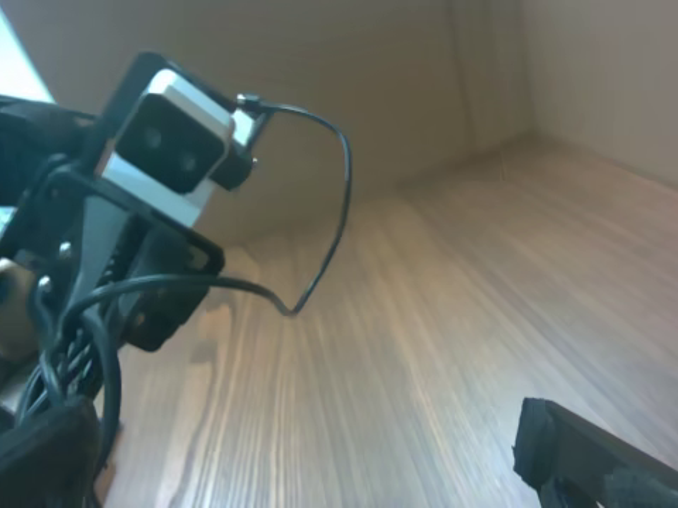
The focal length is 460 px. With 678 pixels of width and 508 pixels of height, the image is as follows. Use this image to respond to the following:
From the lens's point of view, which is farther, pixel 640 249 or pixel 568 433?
pixel 640 249

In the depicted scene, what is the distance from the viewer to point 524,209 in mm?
637

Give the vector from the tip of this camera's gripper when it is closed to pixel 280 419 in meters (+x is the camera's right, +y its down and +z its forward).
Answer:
(-0.055, 0.135, 0.371)

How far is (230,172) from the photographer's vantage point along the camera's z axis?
227mm

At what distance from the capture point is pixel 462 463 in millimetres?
364

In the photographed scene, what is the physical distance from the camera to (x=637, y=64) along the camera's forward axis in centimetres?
55.3

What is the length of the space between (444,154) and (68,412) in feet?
2.67

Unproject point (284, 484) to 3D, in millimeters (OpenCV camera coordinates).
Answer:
(-48, 203, 400)

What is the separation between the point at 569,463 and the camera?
0.265ft

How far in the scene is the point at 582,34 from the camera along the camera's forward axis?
62.4 cm

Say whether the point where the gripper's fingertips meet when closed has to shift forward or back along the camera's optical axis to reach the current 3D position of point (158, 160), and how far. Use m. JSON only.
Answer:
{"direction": "forward", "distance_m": 0.117}

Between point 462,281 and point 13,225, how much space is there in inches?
18.04

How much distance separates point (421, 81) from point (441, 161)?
0.15m

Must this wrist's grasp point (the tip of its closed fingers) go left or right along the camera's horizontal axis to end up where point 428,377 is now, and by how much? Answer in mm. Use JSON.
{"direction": "right", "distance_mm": 91}

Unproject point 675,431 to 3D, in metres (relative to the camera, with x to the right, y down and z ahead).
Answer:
(0.236, 0.124, 0.331)

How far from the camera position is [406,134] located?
0.81 metres

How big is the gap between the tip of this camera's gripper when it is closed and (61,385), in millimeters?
100

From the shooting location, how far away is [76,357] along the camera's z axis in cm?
15.5

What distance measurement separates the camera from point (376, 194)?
33.52 inches

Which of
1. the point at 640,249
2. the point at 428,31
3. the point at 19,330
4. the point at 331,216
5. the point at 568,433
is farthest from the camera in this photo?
the point at 19,330

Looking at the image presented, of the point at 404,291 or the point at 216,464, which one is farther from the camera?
the point at 404,291

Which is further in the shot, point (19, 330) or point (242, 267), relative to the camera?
point (19, 330)

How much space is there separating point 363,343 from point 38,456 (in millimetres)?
461

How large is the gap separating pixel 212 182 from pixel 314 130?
0.58m

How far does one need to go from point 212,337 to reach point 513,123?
24.44 inches

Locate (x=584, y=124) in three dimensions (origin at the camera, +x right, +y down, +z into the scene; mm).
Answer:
(360, -191, 690)

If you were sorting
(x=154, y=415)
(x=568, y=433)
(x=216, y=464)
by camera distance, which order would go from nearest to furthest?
(x=568, y=433) < (x=216, y=464) < (x=154, y=415)
